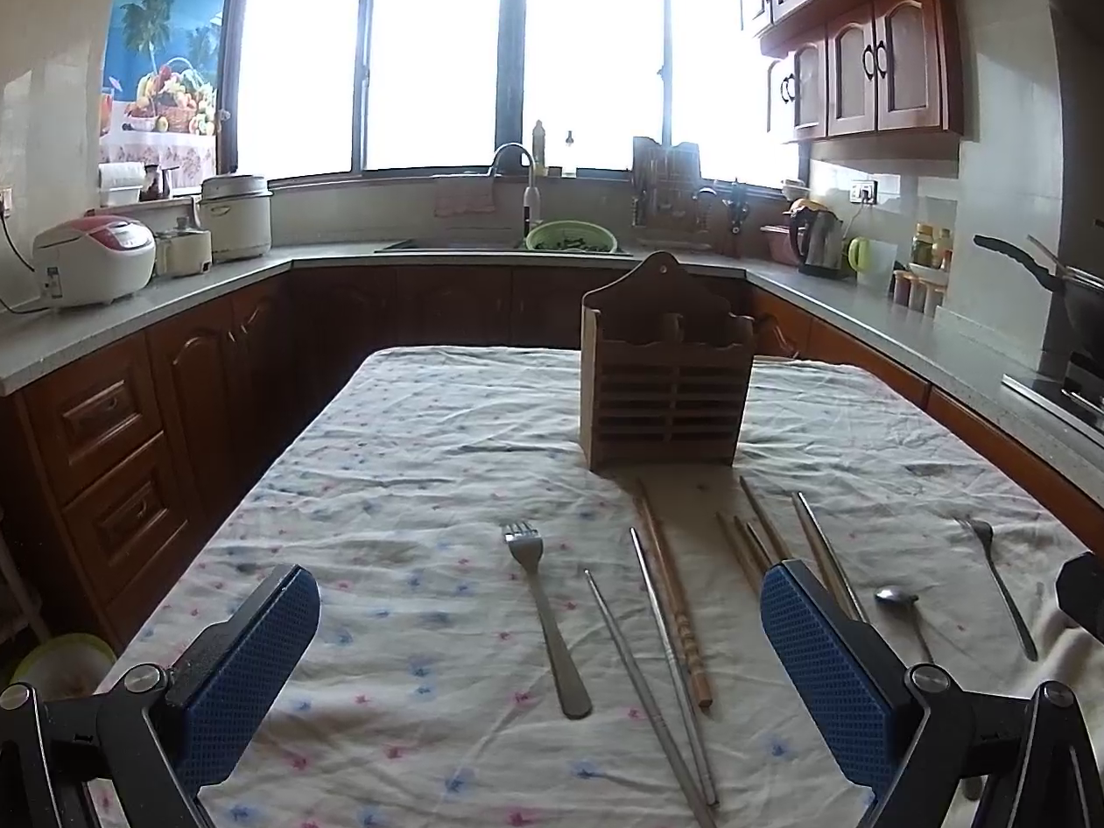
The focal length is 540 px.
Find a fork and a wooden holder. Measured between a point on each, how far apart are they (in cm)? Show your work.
Fork: at (523, 540), depth ≈ 35.5 cm
Wooden holder: at (664, 351), depth ≈ 44.0 cm
Gap in the image plane ≈ 17.8 cm
Depth gap = 44.0 − 35.5 = 8.5 cm
Straight-line distance = √(gap in the image plane² + depth gap²) = √(17.8² + 8.5²) = 19.7 cm
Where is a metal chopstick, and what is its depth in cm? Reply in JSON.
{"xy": [626, 655], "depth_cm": 27.3}
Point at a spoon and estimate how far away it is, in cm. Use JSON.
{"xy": [903, 603], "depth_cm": 28.8}
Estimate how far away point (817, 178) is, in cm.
197.3
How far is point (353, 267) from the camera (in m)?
1.559
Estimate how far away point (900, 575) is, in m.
0.321
